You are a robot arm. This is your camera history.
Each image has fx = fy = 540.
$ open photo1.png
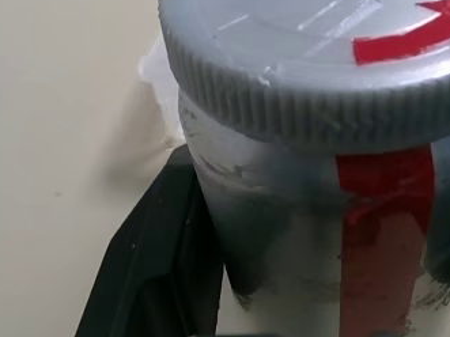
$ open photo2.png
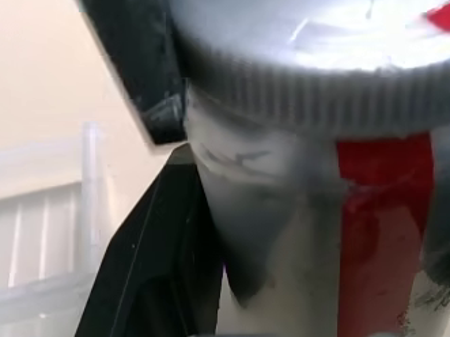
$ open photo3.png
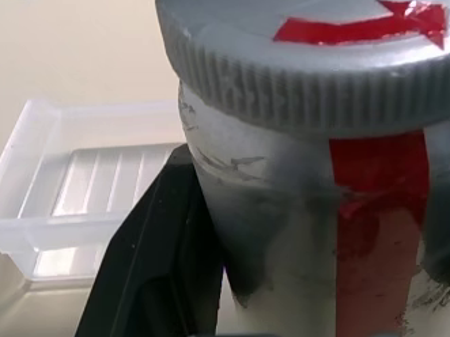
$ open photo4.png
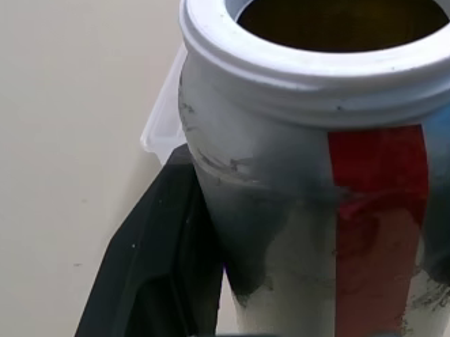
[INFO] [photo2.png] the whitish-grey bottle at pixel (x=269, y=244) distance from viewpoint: 9.2 cm
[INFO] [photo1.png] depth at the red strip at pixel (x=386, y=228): 7.5 cm
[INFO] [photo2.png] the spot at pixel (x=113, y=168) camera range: 30.6 cm
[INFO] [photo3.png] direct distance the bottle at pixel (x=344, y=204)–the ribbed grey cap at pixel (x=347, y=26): 2.6 cm
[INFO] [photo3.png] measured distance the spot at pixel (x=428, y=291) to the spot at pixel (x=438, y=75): 5.0 cm
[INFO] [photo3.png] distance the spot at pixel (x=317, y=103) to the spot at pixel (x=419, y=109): 1.3 cm
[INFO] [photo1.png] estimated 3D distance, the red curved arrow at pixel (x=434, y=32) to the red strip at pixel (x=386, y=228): 2.9 cm
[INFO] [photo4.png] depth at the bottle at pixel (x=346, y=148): 6.5 cm
